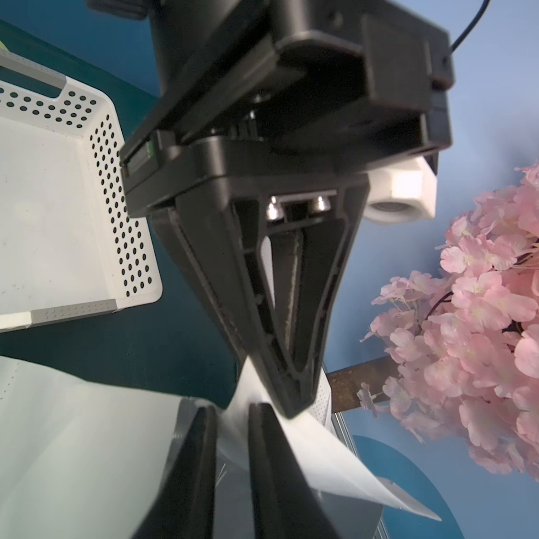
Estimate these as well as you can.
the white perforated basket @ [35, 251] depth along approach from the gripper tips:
265 millimetres
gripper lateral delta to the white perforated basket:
left: 237 millimetres
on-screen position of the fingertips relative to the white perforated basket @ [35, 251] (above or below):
below
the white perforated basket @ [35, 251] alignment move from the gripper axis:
left: 237 millimetres, then down: 72 millimetres
